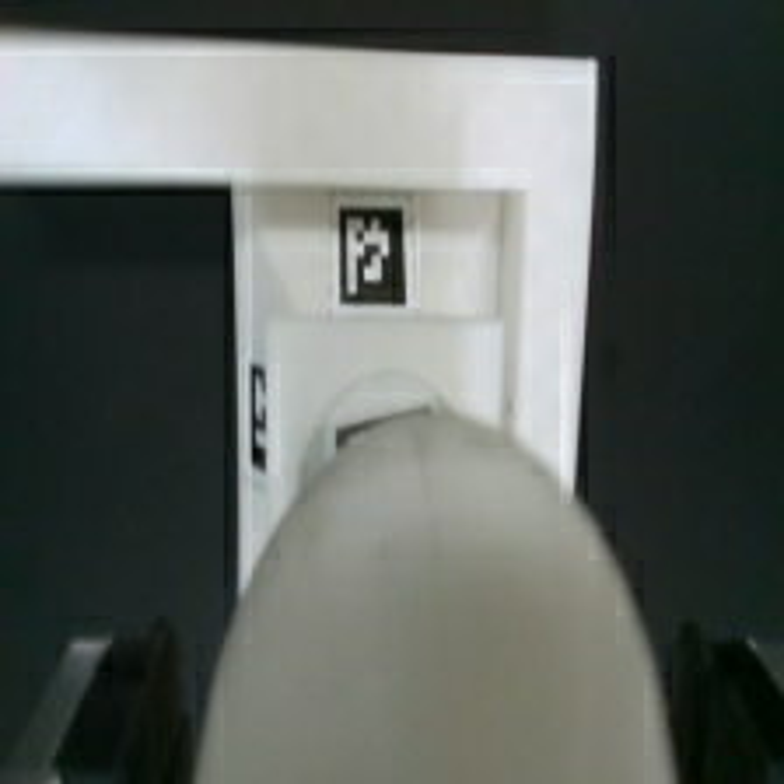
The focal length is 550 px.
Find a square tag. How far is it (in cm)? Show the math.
Location: (372, 264)
Endpoints: (334, 255), (411, 255)
Size in the image = 411 − 334 = 77 px
Physical size ≈ 2.4 cm
Distance from the camera = focal length × physical size ÷ size in the image = 550 × 2.4 ÷ 77 = 17.1 cm
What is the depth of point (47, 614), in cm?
19.1
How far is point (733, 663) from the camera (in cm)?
7.9
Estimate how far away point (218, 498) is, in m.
0.192
